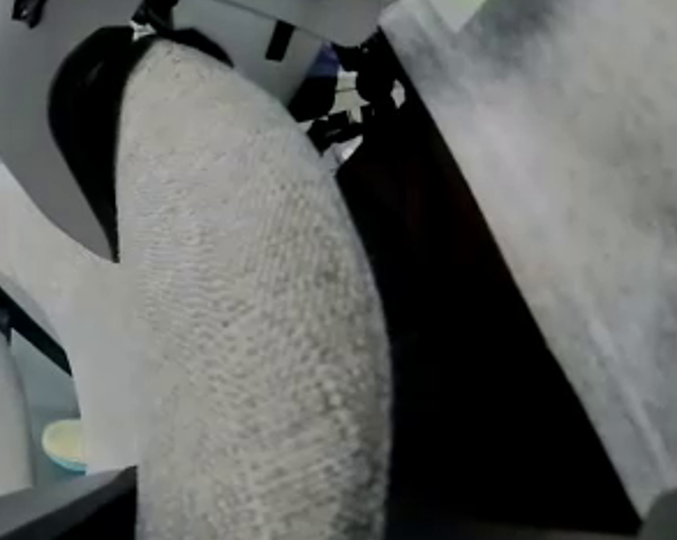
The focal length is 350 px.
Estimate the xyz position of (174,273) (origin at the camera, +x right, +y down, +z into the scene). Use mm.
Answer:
(-34, 0, 69)

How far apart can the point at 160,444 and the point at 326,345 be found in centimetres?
4.1

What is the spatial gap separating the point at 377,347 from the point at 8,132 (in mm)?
105

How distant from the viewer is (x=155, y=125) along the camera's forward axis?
0.263ft

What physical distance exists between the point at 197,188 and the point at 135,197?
0.076 ft

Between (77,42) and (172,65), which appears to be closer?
(77,42)

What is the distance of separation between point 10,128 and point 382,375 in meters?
0.108

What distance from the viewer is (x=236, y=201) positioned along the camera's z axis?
0.070 meters

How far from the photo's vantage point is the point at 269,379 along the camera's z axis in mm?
61

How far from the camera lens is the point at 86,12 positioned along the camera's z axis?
5.4 cm

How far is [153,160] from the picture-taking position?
78 millimetres

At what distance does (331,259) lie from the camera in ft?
0.234

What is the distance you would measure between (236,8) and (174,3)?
1.6 cm

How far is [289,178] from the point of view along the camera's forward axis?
0.243 feet

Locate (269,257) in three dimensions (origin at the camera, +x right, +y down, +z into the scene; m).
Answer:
(-0.013, -0.003, 0.067)

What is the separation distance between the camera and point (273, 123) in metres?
0.081

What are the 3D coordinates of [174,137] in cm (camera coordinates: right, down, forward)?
(-3.8, -3.4, 7.7)

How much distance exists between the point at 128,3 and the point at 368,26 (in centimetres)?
6.9

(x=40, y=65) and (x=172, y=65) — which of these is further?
(x=172, y=65)

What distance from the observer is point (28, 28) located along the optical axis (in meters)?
0.048

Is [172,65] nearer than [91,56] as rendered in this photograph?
No
